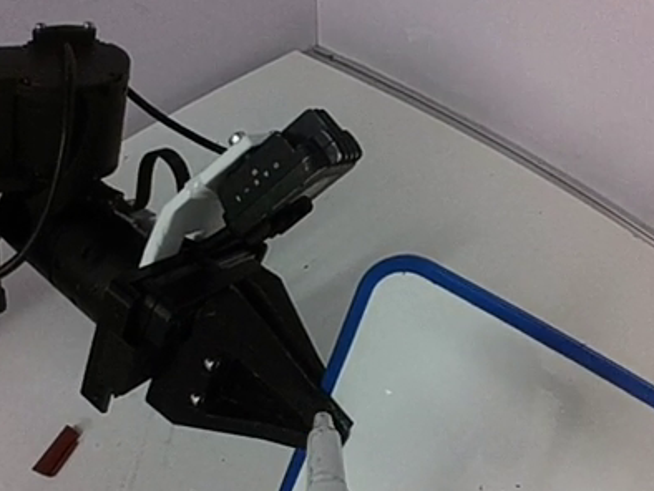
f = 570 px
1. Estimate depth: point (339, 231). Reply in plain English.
In this image, the depth of point (339, 231) is roughly 50.7 cm.
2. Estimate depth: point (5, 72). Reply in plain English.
In this image, the depth of point (5, 72) is roughly 20.3 cm.
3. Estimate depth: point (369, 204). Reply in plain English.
In this image, the depth of point (369, 204) is roughly 53.0 cm.
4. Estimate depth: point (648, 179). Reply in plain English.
In this image, the depth of point (648, 179) is roughly 50.3 cm.
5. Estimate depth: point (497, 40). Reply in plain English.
In this image, the depth of point (497, 40) is roughly 56.1 cm.
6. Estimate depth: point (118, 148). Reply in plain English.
In this image, the depth of point (118, 148) is roughly 25.2 cm.
